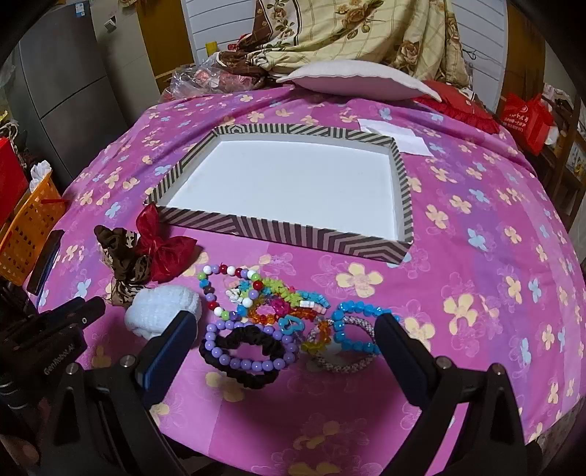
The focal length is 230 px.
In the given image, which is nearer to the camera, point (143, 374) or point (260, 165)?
point (143, 374)

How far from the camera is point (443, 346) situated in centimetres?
15.8

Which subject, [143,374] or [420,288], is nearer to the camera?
[143,374]

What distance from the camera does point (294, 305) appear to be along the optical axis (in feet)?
0.629

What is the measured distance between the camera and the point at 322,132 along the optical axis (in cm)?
33.9

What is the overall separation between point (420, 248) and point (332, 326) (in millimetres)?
139

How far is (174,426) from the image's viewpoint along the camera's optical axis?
0.139 metres

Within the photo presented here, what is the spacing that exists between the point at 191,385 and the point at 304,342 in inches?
4.37

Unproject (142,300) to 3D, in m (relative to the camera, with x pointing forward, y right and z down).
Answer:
(0.180, -0.133, 0.047)

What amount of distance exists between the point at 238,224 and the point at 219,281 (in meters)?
0.063

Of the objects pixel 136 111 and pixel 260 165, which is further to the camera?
pixel 136 111

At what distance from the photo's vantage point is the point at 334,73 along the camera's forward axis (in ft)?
1.348

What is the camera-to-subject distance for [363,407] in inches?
5.59

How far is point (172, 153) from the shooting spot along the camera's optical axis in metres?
0.412

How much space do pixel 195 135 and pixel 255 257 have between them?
0.369m

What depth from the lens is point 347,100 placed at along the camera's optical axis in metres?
0.503

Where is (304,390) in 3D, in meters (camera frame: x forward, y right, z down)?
(0.158, 0.018, 0.115)

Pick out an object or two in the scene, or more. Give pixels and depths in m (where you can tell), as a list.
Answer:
- pillow [356,78]: 0.406 m
- blue bead bracelet [340,326]
- black scrunchie [249,352]: 0.179 m
- striped box [278,234]: 0.229 m
- white paper [395,135]
